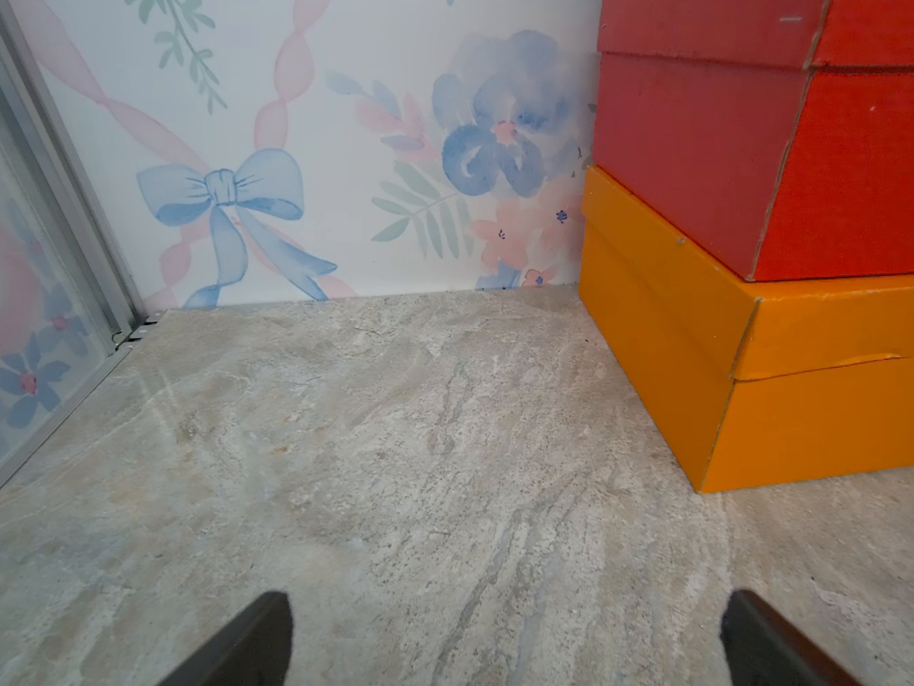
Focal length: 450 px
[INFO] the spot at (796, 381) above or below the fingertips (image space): above
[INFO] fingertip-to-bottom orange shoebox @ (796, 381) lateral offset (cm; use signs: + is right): 14
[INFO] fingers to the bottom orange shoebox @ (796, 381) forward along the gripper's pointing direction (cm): 13
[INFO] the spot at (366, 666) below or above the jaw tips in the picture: below
